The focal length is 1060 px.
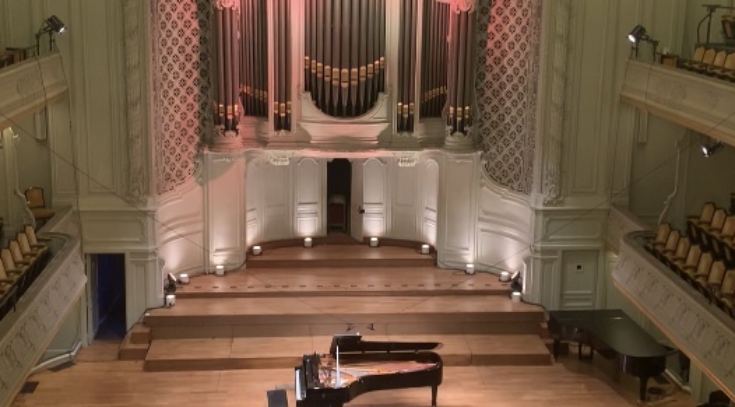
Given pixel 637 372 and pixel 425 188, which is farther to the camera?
pixel 425 188

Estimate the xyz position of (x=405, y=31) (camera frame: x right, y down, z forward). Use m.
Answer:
(0.54, -2.41, 14.84)

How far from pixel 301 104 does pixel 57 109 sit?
3342 millimetres

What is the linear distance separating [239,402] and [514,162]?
535 cm

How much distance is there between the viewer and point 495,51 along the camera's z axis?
15.1 m

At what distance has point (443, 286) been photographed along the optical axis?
14998 millimetres

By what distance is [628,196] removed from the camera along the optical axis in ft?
47.3

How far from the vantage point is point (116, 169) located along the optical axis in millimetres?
13833

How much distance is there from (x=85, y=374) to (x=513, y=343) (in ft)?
17.9

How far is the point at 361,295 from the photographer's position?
14654 mm

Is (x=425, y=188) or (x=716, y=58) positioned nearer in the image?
(x=716, y=58)

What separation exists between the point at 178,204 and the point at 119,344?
203 cm

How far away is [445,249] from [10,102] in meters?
6.84

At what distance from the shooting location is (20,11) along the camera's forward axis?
43.1ft

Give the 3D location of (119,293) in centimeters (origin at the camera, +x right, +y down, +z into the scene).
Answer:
(-366, 132, 1579)

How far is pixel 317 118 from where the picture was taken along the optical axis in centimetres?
1503

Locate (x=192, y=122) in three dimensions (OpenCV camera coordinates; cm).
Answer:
(-243, -113, 1475)

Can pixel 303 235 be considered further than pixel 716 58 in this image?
Yes

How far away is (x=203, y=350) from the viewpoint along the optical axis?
13656 mm

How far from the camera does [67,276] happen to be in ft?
39.1

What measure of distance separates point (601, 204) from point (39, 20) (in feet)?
25.4
